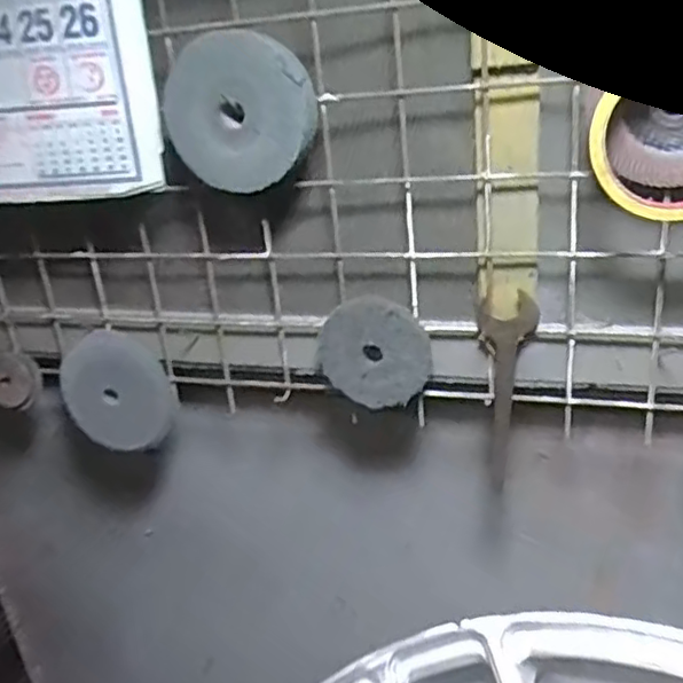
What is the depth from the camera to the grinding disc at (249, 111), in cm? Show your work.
Edge pixels: (240, 29), (240, 194)
Real size across the line of sight: about 11.0 cm
Apparent size = 194 - 29 = 165 px
Focal length: about 720 px
Depth = focal length * real size / apparent size = 720 * 11.0 / 165 = 48.0 cm
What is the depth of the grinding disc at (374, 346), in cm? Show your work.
Edge pixels: (316, 354), (432, 354)
Real size across the line of sight: about 8.6 cm
Apparent size = 432 - 316 = 116 px
Depth = focal length * real size / apparent size = 720 * 8.6 / 116 = 53.4 cm
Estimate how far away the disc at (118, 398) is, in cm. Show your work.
Edge pixels: (115, 330), (115, 451)
Real size across the line of sight: about 10.5 cm
Apparent size = 451 - 330 = 121 px
Depth = focal length * real size / apparent size = 720 * 10.5 / 121 = 62.5 cm
